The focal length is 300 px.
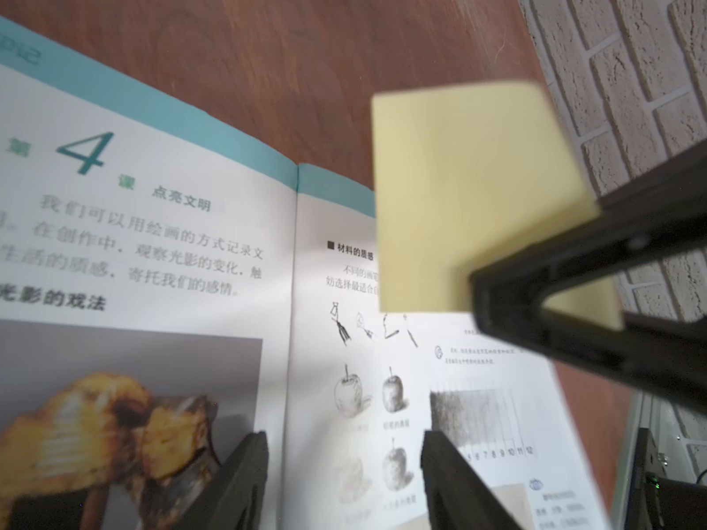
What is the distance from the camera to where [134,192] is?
95 millimetres

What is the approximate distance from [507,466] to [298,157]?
20.4cm

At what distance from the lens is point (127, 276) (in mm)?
89

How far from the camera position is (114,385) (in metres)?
0.082

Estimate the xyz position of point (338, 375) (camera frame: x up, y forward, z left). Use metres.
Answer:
(-0.043, 0.124, 0.006)

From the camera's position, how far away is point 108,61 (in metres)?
0.100

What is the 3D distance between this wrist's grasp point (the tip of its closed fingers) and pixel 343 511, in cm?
4.1

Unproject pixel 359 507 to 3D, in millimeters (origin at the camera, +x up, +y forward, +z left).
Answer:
(-90, 117, -2)

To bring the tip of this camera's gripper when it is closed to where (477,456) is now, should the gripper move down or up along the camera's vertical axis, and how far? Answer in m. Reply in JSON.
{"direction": "down", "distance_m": 0.049}

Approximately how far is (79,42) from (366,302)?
0.136 m

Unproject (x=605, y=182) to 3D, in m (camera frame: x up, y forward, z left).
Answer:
(0.127, 0.497, -0.416)

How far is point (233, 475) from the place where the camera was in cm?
6.7

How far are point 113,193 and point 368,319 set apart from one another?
0.105m

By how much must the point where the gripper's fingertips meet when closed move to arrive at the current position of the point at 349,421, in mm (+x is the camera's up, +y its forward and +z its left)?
(-10, 28, 0)

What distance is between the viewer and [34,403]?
7.2cm

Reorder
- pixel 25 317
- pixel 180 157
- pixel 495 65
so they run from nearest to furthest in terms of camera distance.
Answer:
pixel 25 317, pixel 180 157, pixel 495 65

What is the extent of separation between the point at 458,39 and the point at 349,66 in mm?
176

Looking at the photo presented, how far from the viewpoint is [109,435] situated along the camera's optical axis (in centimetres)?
7.9

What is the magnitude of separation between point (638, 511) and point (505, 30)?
1.750 ft

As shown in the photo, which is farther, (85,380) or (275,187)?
(275,187)

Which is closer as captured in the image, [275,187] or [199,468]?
[199,468]

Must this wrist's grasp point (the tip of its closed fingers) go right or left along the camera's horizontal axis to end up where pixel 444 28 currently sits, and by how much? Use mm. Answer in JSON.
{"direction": "right", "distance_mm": 85}

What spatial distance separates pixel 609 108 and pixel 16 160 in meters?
0.672

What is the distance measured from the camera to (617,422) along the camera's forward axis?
1.074 feet

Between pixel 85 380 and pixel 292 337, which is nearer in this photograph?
pixel 85 380

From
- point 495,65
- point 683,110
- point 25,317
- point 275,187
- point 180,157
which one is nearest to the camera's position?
point 25,317

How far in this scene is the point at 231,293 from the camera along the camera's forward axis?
10.6 centimetres
